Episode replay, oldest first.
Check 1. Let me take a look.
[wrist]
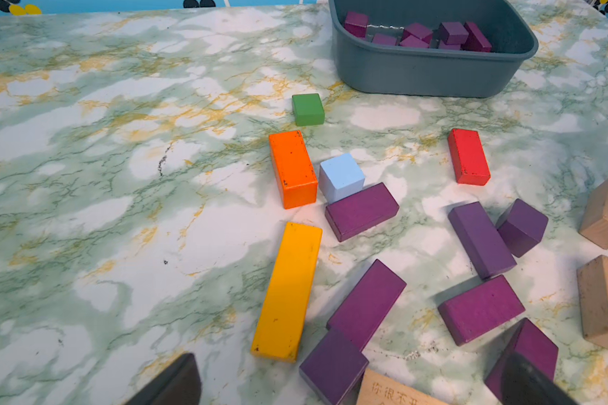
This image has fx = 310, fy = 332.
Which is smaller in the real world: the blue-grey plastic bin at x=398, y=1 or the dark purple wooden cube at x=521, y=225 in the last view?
The dark purple wooden cube
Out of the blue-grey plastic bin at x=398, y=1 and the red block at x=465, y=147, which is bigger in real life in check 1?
The blue-grey plastic bin
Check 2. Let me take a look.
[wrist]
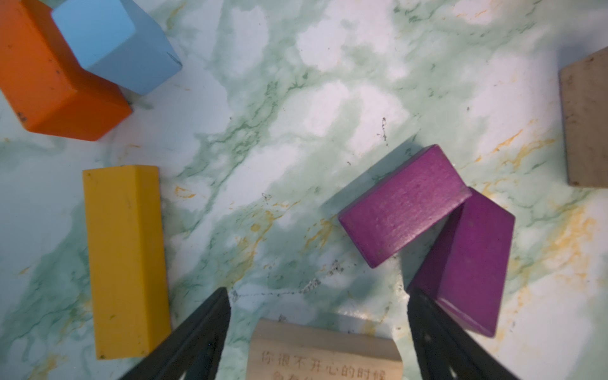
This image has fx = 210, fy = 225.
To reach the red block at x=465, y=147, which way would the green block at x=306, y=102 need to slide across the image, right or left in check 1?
Right
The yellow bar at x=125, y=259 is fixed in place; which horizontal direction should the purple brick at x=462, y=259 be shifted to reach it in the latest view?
Left
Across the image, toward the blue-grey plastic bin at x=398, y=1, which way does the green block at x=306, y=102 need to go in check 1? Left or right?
Right
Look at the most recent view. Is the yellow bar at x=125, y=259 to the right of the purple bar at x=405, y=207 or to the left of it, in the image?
Left
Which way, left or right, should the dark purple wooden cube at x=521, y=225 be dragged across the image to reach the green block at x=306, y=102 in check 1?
Left
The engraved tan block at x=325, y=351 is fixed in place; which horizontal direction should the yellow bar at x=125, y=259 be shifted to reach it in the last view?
Right
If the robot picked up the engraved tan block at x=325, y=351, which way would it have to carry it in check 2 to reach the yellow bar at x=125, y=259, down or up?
Up
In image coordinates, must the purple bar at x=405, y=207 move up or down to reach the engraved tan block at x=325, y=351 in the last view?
Down
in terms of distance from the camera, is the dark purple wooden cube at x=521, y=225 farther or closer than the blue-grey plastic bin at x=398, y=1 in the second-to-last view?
Closer
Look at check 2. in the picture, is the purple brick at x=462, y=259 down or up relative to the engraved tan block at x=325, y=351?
Up
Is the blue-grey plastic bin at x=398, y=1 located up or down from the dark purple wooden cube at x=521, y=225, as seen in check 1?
Up
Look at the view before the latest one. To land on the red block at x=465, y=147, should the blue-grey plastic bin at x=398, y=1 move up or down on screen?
Down
